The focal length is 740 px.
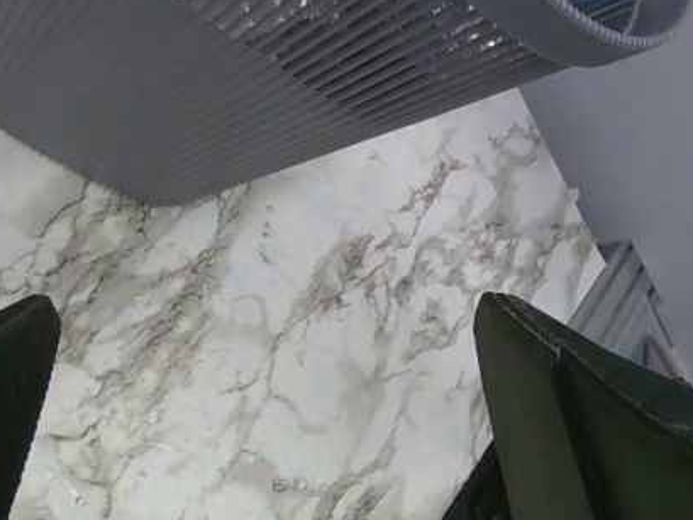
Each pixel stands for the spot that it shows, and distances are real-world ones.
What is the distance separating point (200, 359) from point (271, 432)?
71 mm

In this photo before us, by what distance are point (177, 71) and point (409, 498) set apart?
1.270ft

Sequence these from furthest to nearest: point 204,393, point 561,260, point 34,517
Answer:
point 561,260, point 204,393, point 34,517

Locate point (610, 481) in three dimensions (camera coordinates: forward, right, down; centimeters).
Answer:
(9.2, 3.2, 2.7)

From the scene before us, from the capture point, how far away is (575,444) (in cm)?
10.3

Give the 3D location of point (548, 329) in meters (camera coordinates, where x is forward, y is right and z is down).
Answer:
(0.123, 0.033, 0.011)

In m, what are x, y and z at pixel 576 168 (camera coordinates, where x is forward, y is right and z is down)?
(0.836, 0.257, -0.103)

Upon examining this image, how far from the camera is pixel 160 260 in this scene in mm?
449

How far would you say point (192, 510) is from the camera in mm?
437

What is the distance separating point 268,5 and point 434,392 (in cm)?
41.8

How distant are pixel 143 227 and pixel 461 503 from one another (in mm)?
338

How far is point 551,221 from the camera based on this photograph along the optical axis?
2.526ft

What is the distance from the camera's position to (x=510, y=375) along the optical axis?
0.132m

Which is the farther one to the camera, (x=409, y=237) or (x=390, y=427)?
(x=409, y=237)

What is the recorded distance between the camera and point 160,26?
26.5cm

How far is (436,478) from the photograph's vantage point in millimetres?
585

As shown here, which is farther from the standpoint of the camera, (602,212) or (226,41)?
(602,212)

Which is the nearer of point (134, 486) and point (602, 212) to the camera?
point (134, 486)

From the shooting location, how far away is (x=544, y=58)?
0.790 feet

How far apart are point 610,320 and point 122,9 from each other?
67.3 centimetres

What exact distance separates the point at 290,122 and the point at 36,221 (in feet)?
0.587

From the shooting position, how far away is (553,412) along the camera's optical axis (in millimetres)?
112

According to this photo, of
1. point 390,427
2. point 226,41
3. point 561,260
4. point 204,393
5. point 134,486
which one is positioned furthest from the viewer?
point 561,260
